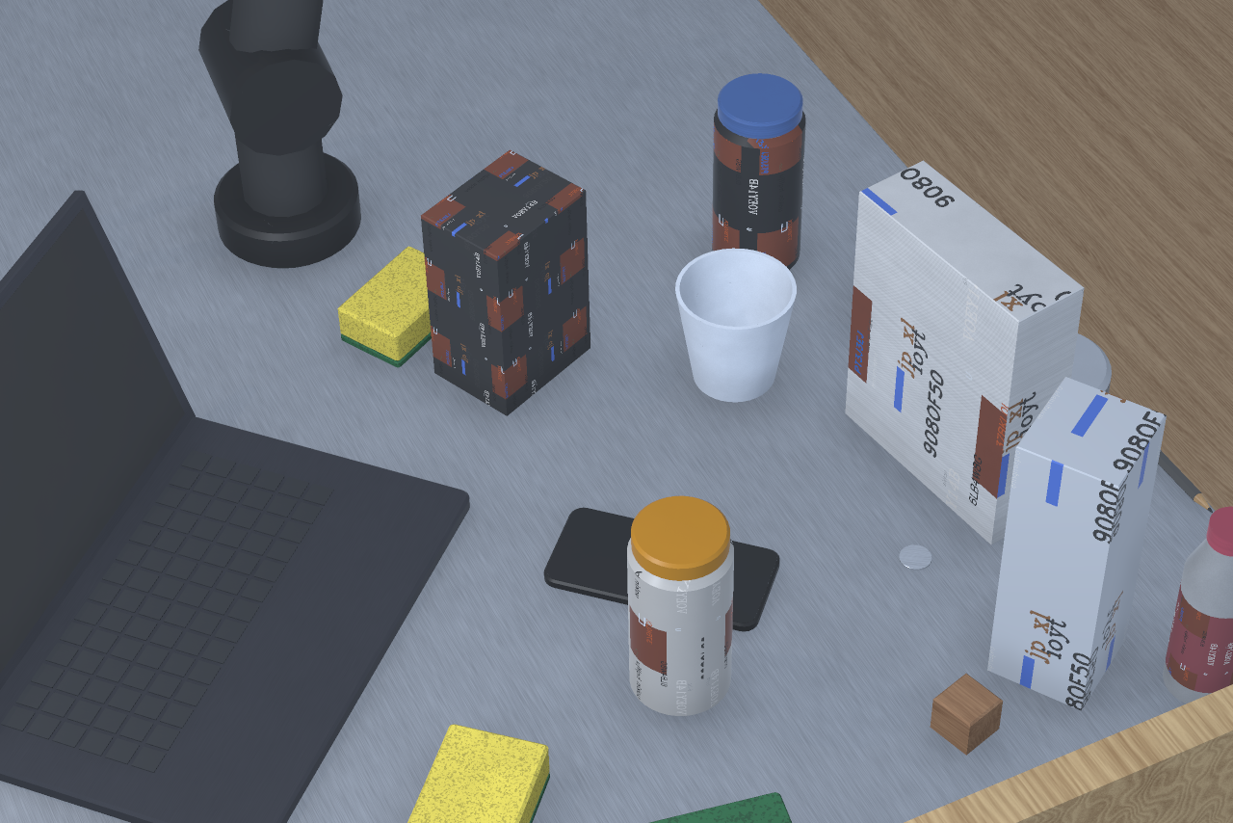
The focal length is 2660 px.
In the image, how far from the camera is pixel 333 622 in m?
1.763

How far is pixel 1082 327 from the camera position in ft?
9.525

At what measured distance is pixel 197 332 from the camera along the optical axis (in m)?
1.984

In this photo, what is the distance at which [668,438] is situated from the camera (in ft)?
6.226

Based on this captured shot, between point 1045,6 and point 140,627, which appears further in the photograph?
point 1045,6

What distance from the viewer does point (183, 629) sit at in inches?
69.30

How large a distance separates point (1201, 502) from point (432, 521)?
20.93 inches

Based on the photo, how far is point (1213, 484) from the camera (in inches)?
107.55

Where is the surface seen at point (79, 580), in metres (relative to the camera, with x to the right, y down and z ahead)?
(-0.362, 0.114, 1.793)

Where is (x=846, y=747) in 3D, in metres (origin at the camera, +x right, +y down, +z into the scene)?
(0.147, 0.214, 1.697)

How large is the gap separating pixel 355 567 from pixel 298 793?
0.190 metres

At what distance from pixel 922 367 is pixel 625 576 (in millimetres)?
245

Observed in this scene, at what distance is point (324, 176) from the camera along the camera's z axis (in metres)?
2.030

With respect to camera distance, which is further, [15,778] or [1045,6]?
[1045,6]

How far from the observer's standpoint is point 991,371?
172.4 centimetres

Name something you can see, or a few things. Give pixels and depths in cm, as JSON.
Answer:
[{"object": "cup", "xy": [735, 303], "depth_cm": 193.9}, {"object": "sponge", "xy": [390, 310], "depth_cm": 194.9}]

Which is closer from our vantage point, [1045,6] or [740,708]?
[740,708]

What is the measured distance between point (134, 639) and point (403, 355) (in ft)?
1.041
